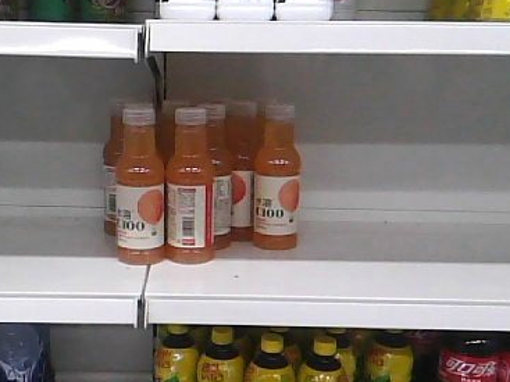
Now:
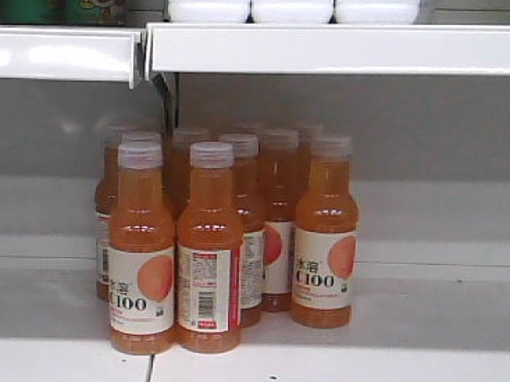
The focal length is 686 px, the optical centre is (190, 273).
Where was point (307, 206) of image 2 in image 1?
[263, 157]
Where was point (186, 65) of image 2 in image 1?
[173, 48]
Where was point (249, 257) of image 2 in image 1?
[220, 195]
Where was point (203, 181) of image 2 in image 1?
[185, 135]
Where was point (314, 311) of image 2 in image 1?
[269, 237]
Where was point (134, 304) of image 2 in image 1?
[135, 226]
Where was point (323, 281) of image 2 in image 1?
[275, 213]
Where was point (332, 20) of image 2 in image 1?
[273, 18]
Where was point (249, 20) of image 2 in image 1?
[215, 18]
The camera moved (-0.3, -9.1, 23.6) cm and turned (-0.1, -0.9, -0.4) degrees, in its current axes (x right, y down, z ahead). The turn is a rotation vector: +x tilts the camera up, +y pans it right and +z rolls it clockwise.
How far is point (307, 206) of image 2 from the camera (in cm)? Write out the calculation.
Match in image 1: (263, 157)
Lens distortion: small
Corrected for the turn = (263, 157) rotated by (0.1, 0.9, 0.4) degrees = (275, 156)
Shift in y = 156 - 206 = -50 px
Pixels from centre = 156 - 273 = -117 px
Depth = (focal length * move down - pixels from centre * move ahead) / shift = (686 * (-9.1) - (-117) * 23.6) / (-50) = (-6242.6 - (-2761.2)) / (-50) = -3481.4 / (-50) = 69.6 cm
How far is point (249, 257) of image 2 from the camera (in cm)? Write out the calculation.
Match in image 1: (220, 195)
Lens distortion: small
Corrected for the turn = (220, 195) rotated by (0.1, 0.9, 0.4) degrees = (231, 194)
Shift in y = 194 - 257 = -63 px
Pixels from centre = 194 - 273 = -79 px
Depth = (focal length * move down - pixels from centre * move ahead) / shift = (686 * (-9.1) - (-79) * 23.6) / (-63) = (-6242.6 - (-1864.4)) / (-63) = -4378.2 / (-63) = 69.5 cm
